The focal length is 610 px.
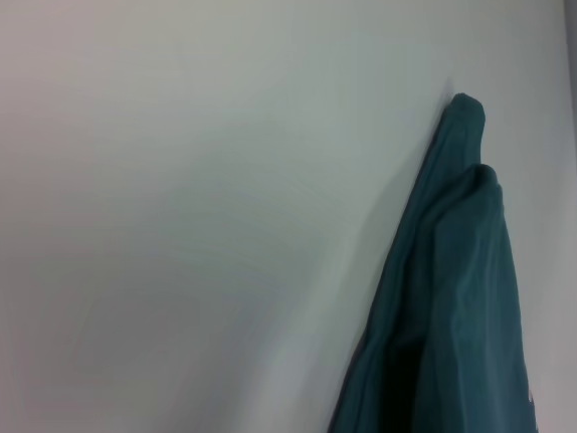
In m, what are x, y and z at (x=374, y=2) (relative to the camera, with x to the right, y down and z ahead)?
(0.032, -0.081, 0.235)

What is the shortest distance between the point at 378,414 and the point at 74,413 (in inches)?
5.14

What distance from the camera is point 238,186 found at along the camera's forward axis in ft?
0.491

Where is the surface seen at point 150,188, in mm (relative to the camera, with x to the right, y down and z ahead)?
(-28, -6, 122)

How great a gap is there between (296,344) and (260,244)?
0.034 metres

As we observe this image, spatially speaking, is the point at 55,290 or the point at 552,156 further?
the point at 552,156

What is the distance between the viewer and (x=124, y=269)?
0.115 metres

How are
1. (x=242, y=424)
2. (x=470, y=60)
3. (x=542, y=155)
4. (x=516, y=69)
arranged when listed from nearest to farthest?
(x=242, y=424), (x=470, y=60), (x=516, y=69), (x=542, y=155)

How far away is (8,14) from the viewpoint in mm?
96

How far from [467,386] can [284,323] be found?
0.257 feet

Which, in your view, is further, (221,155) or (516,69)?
(516,69)

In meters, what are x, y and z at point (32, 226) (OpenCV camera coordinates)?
(-0.041, 0.002, 0.098)

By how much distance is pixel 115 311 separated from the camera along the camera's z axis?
0.370 ft

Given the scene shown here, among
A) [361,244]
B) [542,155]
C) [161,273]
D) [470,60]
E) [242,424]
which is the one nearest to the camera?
[161,273]

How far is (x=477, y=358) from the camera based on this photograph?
0.706ft

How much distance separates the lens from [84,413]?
10.6cm

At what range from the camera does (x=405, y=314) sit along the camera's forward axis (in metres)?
0.227

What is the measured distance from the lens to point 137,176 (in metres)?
0.119

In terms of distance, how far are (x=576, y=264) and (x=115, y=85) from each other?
910mm

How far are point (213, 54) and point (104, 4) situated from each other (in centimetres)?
3.4

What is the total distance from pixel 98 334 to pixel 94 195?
25 millimetres

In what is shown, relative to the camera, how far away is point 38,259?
0.324 feet

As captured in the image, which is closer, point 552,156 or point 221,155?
point 221,155
